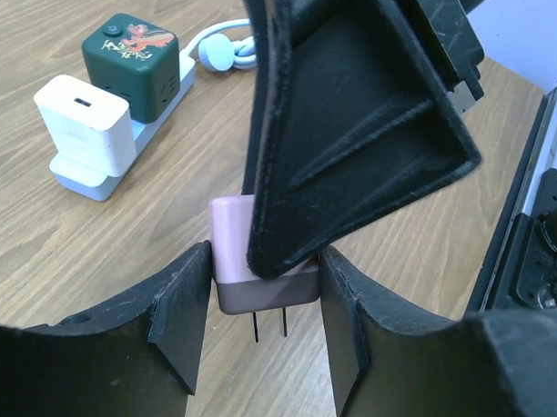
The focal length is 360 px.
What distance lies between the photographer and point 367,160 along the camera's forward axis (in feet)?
0.345

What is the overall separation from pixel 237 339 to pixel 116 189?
269mm

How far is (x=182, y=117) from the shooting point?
356mm

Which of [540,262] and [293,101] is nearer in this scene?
[293,101]

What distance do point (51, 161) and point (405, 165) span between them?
0.306 metres

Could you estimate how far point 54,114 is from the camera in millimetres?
238

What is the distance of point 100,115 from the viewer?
236 millimetres

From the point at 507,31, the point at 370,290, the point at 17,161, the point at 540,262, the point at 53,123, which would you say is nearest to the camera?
the point at 370,290

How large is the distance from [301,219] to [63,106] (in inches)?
8.10

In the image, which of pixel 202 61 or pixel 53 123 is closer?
pixel 53 123

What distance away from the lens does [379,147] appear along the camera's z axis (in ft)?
0.338

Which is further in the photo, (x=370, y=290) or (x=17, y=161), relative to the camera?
(x=17, y=161)

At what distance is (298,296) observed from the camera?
89mm

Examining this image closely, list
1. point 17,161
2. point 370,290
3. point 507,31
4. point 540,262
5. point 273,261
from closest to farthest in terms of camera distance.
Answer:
point 370,290
point 273,261
point 17,161
point 540,262
point 507,31

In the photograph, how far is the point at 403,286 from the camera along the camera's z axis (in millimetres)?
313

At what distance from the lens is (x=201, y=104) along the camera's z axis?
37.0cm

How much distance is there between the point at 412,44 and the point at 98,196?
10.57 inches

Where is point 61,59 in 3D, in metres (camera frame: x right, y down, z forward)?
(-0.221, -0.152, 0.362)

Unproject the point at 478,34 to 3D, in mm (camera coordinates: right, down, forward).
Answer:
(312, -271, 551)

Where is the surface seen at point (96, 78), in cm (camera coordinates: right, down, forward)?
(-14.3, -10.2, 28.0)

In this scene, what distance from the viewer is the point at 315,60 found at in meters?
0.094

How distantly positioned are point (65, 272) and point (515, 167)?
480mm

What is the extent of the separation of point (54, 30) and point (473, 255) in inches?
19.39
